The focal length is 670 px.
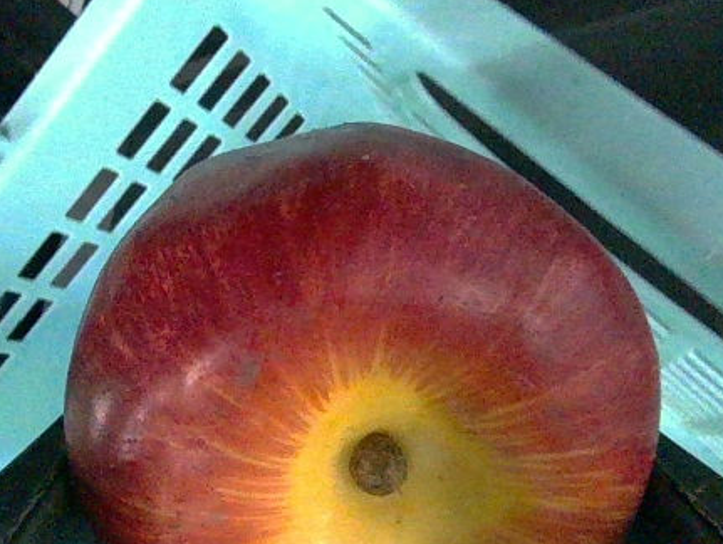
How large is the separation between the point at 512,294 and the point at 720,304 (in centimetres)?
8.7

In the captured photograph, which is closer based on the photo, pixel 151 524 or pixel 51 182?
pixel 151 524

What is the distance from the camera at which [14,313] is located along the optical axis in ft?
0.78

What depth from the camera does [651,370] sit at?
0.08 meters

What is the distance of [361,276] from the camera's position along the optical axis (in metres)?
0.07

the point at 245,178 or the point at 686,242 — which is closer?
the point at 245,178

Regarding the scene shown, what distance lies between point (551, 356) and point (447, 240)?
1.6 centimetres

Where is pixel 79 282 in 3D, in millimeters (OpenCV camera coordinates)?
(-109, 4, 249)

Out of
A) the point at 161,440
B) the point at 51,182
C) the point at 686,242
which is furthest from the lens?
the point at 51,182

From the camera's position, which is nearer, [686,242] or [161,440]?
[161,440]

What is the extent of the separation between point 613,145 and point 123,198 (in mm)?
181

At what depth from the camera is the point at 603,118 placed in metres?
0.14

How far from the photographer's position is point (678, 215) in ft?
0.43

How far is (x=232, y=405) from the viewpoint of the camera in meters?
0.07

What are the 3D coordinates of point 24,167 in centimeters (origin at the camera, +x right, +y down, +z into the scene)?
(-10.6, -3.3, 20.0)

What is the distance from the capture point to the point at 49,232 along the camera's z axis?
22.4cm

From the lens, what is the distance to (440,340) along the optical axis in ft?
0.23

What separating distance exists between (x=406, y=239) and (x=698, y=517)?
45mm

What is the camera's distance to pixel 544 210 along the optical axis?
0.08m

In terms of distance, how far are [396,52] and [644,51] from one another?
455 millimetres

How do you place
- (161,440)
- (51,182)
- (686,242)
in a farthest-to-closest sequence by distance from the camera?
1. (51,182)
2. (686,242)
3. (161,440)

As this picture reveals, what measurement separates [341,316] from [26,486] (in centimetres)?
4.1

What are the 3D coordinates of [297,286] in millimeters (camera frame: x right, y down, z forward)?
(-6, 1, 66)
